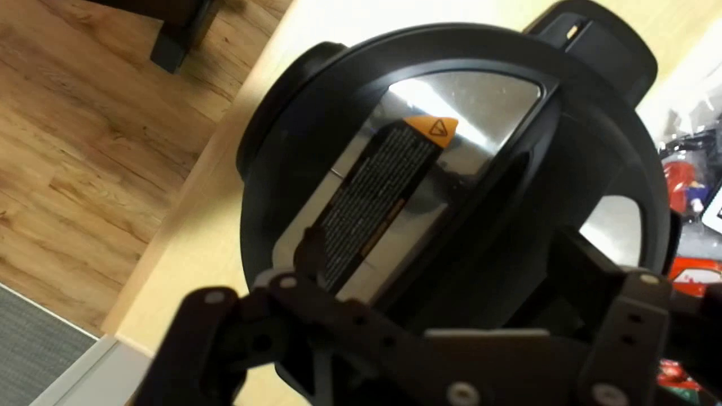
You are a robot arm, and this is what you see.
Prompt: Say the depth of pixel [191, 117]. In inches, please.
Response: Looks like 50.5 in.

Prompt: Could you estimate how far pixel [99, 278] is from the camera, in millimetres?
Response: Close to 1462 mm.

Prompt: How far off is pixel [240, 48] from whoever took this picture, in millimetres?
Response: It's 1210 mm away.

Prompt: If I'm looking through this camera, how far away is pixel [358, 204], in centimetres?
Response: 22.8 cm from the camera.

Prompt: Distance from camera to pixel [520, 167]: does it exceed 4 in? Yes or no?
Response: Yes

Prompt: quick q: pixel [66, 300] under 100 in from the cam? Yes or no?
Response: Yes

